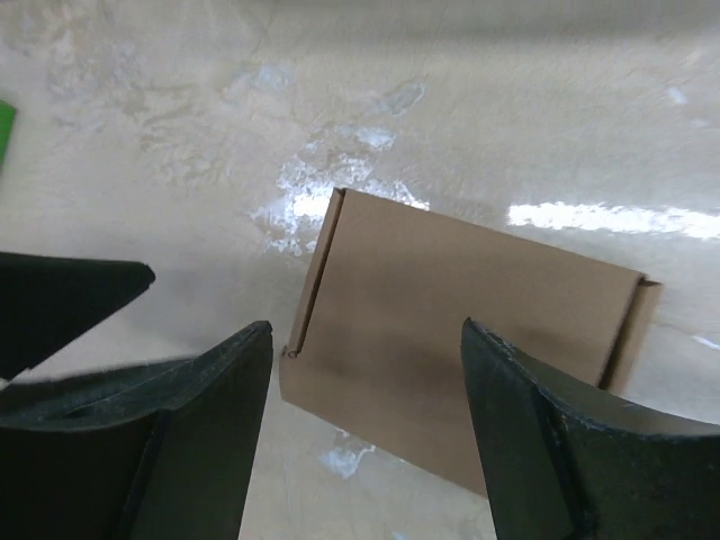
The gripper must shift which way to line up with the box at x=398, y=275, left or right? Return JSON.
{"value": "right"}
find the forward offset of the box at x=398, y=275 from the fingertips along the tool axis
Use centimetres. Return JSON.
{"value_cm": 4}
